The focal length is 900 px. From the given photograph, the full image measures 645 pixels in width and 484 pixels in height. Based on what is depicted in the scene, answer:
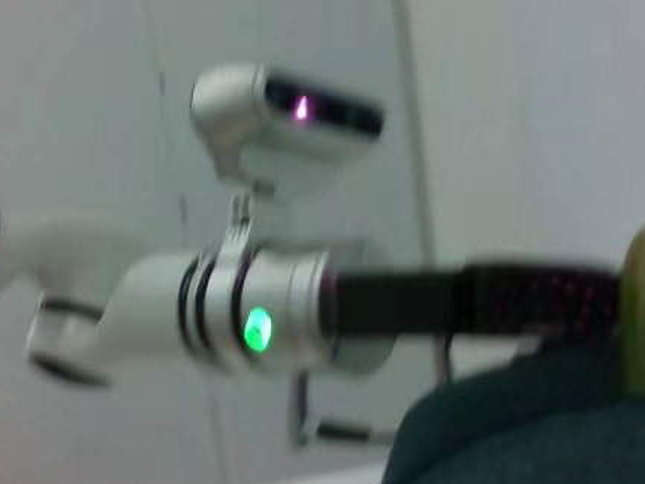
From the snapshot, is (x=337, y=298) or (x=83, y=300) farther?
(x=83, y=300)

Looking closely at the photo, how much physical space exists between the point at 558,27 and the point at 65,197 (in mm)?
852

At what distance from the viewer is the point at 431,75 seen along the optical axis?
135.0cm

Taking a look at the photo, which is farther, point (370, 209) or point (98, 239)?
point (370, 209)

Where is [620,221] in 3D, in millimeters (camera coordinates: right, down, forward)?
(268, -19, 835)

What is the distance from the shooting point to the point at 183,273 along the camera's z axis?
0.455 m

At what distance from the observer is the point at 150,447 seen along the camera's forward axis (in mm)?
1494

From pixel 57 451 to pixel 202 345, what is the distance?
44.98 inches

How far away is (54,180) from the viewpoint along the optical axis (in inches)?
56.20

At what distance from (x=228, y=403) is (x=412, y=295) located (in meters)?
1.170

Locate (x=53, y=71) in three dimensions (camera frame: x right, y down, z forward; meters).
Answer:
(-0.420, -0.266, 1.409)

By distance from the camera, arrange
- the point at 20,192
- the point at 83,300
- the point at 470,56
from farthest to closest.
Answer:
the point at 20,192 > the point at 470,56 > the point at 83,300

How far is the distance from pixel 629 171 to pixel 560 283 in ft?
1.646

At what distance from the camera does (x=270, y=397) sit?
1.505m

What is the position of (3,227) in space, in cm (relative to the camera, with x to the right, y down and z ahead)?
(-15.8, -0.7, 44.5)

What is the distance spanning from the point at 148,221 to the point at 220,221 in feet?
0.379

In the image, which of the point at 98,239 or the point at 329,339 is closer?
the point at 329,339

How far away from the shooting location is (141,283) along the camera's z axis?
46.3 centimetres

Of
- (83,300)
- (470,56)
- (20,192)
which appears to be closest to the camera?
(83,300)

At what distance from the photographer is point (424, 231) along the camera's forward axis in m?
1.477

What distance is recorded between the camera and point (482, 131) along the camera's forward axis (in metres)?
1.189

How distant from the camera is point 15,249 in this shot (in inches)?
17.62

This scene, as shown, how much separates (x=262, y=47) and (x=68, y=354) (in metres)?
1.028
